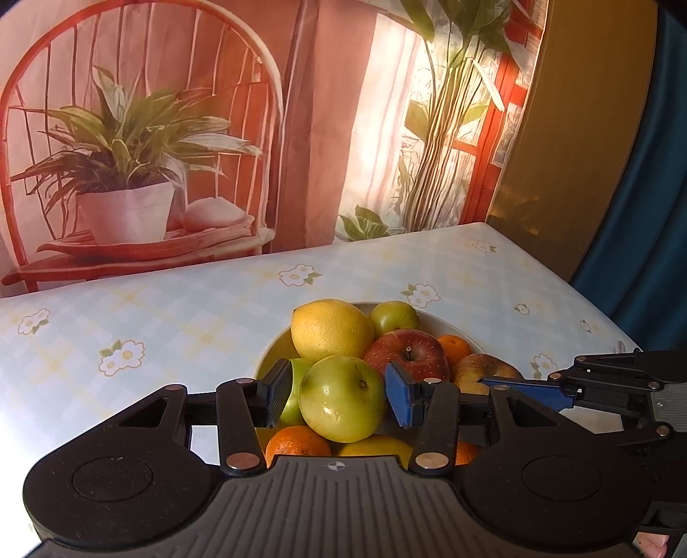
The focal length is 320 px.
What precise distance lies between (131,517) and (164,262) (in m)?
0.44

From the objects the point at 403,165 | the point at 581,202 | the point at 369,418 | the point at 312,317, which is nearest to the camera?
the point at 369,418

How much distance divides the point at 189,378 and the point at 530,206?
0.75 m

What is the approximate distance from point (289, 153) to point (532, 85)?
53.6 cm

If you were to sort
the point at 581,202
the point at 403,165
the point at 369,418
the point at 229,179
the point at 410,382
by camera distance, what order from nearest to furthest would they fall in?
the point at 410,382 → the point at 369,418 → the point at 229,179 → the point at 403,165 → the point at 581,202

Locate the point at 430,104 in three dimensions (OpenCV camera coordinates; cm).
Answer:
(15.3, -30.3, 44.9)

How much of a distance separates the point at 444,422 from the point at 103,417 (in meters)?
0.23

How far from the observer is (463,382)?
189 millimetres

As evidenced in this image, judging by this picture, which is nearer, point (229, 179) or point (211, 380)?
point (211, 380)

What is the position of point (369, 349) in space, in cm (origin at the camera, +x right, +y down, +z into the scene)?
(2.1, 3.8, 20.2)

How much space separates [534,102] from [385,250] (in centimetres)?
49.8

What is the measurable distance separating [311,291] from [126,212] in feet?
0.89

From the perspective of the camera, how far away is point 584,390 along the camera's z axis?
5.12 inches

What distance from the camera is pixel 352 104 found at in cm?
40.2

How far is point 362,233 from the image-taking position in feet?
1.87

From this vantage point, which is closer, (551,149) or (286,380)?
(286,380)

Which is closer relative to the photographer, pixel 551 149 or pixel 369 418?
pixel 369 418

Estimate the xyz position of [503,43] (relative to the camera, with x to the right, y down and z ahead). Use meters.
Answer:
(0.308, -0.455, 0.399)

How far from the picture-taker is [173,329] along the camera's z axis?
25.8 cm

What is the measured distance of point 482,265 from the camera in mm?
422

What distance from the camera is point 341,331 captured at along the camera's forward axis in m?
0.21

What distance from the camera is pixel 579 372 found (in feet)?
0.46

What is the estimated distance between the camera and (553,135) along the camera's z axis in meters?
0.52
